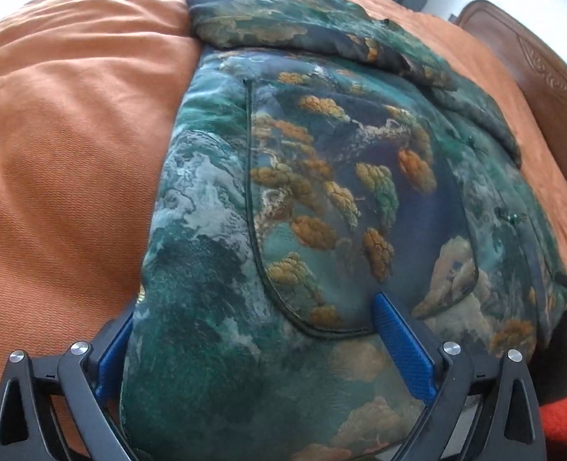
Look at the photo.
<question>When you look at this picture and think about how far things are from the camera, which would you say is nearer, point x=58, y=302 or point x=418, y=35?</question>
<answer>Point x=58, y=302, it seems.</answer>
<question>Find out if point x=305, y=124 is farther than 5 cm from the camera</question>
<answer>Yes.</answer>
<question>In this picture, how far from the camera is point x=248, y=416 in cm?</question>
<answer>Estimated at 6.9 cm.</answer>
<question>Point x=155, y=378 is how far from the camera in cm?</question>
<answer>It's roughly 6.0 cm from the lens.</answer>
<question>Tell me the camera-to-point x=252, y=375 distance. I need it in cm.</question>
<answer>7.4 cm or so.</answer>
